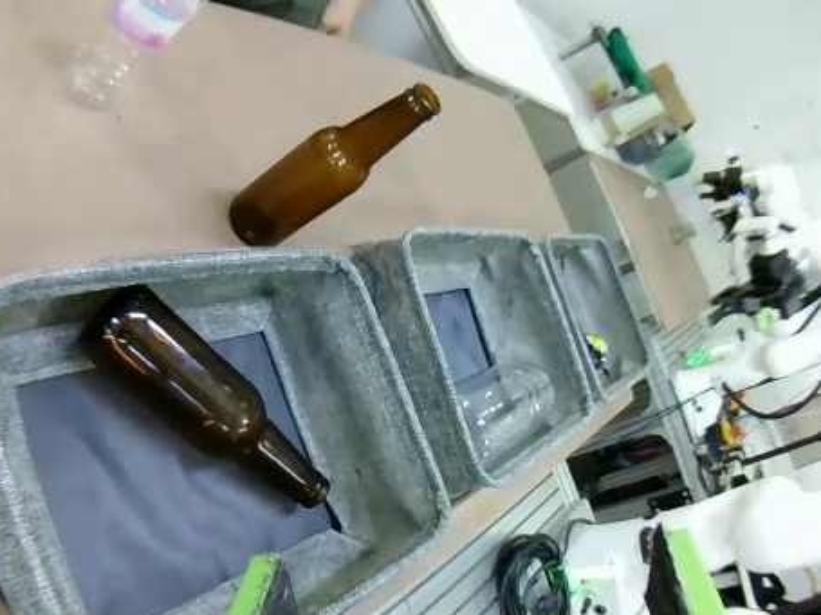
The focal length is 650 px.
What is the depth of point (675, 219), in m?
2.513
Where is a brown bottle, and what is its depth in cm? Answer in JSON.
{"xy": [325, 168], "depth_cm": 44.6}
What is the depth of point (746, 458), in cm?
204.7
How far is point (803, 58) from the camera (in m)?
2.400
